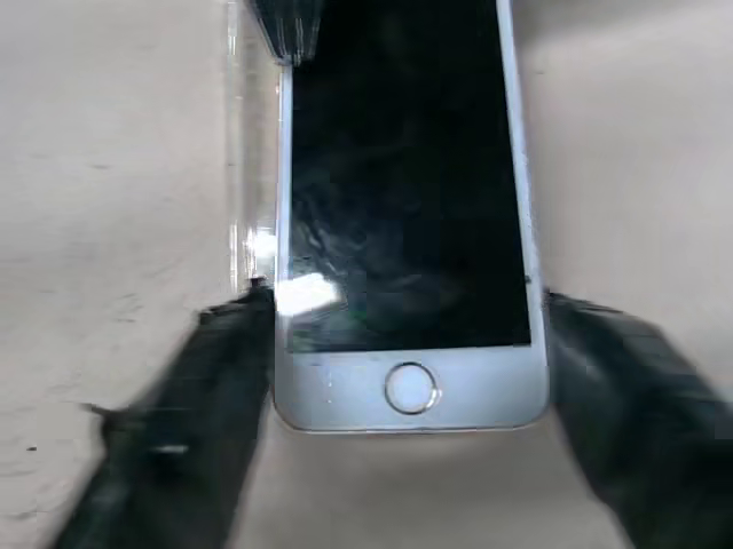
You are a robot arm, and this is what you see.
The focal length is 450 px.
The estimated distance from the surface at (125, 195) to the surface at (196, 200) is 19 mm.
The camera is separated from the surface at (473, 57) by 104 mm.
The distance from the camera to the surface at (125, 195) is 115 mm.
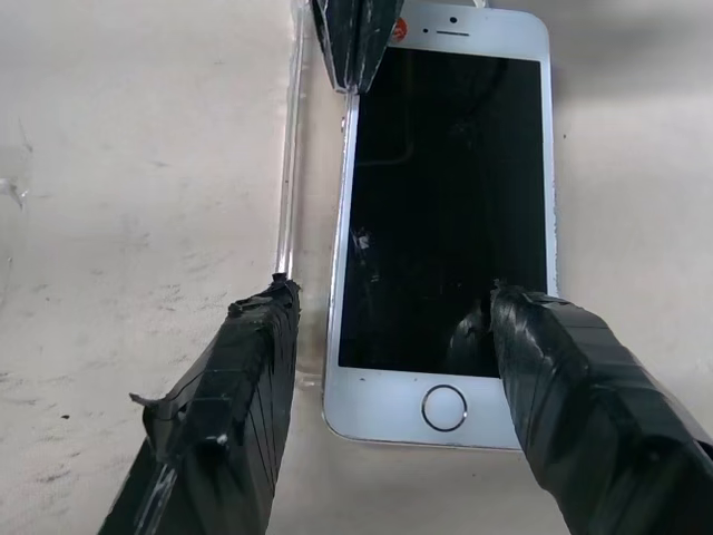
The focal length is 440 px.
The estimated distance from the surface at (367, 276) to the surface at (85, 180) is 84 mm.
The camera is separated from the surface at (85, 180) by 122 mm.
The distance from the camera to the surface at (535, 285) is 106 mm.
